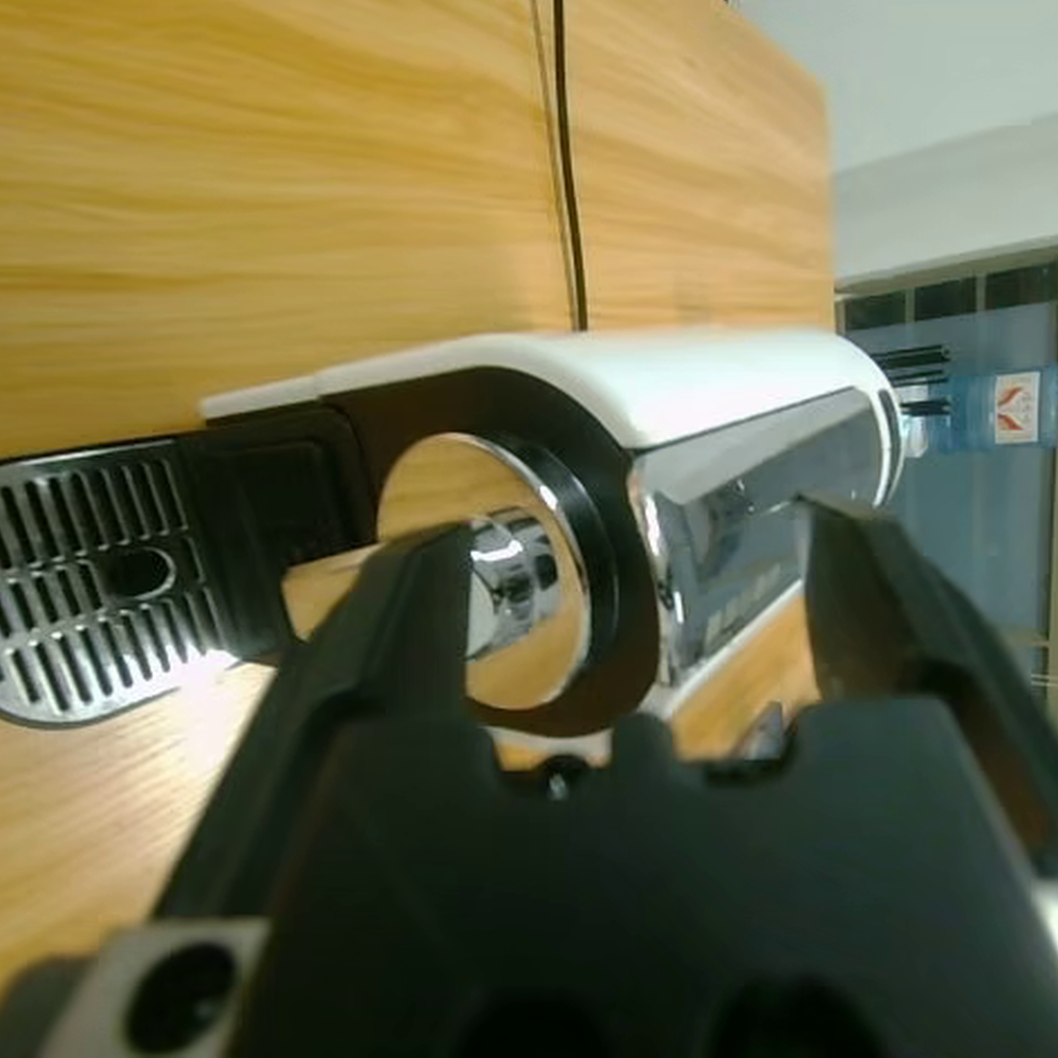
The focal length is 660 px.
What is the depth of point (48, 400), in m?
0.216
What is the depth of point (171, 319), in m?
0.245
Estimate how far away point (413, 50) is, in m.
0.327
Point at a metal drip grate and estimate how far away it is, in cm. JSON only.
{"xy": [66, 581], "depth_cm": 20.2}
